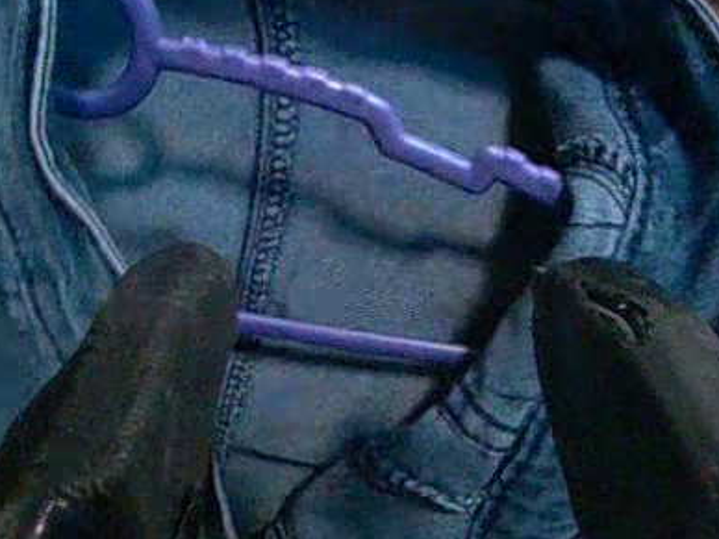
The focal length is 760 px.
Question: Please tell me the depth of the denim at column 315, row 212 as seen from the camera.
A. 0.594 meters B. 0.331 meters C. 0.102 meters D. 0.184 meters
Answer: D.

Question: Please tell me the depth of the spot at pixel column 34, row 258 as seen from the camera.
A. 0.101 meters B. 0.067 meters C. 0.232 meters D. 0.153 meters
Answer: D.

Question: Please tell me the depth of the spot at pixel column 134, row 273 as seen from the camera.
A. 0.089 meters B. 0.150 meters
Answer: A.

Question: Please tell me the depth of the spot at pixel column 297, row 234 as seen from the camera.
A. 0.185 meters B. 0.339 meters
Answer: A.

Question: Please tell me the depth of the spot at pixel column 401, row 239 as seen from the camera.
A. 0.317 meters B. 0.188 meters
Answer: B.

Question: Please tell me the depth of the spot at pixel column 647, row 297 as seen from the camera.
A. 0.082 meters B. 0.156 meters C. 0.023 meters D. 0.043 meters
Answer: A.

